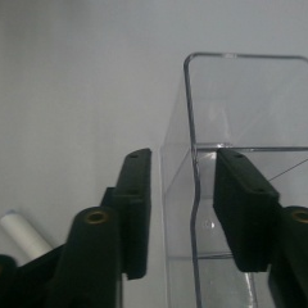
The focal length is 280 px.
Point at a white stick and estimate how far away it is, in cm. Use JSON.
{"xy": [25, 234], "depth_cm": 17.5}
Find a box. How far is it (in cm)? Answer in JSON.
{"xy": [253, 109], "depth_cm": 23.9}
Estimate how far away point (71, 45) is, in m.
0.24
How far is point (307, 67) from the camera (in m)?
0.26
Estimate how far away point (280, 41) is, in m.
0.27
